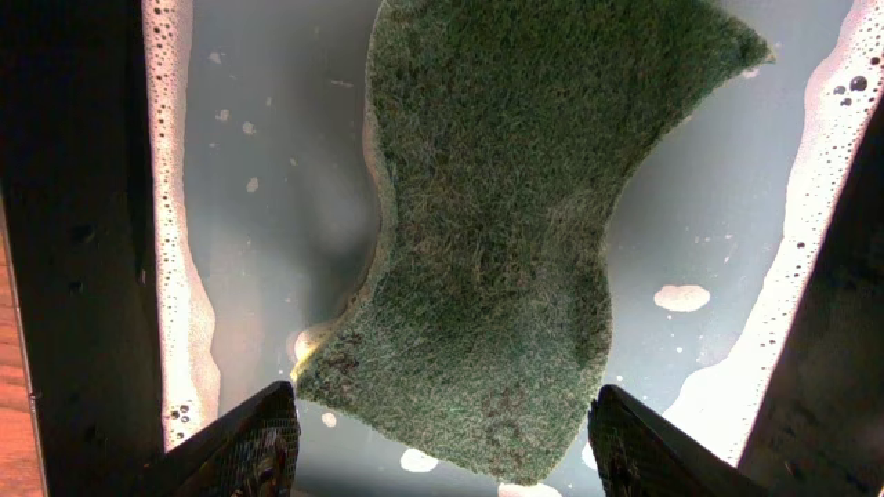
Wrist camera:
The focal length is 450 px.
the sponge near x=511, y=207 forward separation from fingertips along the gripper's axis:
1.5cm.
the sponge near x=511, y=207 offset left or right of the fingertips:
1.4cm right.
